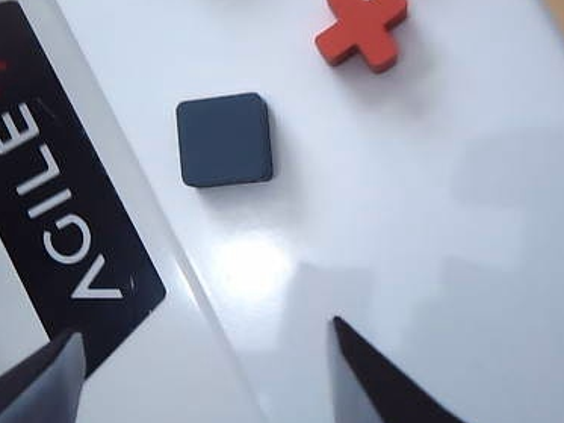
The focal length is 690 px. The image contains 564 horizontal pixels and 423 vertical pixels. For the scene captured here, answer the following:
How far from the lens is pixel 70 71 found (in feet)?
0.992

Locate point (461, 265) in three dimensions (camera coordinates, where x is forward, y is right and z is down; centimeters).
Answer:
(24.9, 6.4, 1.9)

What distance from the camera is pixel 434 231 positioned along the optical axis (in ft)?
0.819

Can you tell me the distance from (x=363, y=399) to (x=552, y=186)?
0.578 ft

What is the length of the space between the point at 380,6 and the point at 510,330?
0.122 metres

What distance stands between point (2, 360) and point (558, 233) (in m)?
0.230

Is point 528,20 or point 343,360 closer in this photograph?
point 343,360

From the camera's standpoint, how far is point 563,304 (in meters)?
0.244

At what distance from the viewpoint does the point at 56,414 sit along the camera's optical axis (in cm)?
10.6

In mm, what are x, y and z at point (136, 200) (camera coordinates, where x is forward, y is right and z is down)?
(290, -62, -5)

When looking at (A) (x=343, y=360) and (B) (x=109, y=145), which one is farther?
(B) (x=109, y=145)

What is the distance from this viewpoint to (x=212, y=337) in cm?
27.5

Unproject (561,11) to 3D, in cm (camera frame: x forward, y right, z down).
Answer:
(24.4, 9.6, -6.9)

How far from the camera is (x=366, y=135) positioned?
25.4 cm

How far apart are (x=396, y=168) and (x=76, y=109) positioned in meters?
0.143

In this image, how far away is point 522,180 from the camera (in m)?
0.246

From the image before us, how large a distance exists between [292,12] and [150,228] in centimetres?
10.5

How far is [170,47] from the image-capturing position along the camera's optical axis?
266 mm

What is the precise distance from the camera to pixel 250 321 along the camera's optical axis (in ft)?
0.849

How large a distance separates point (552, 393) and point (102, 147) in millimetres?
201
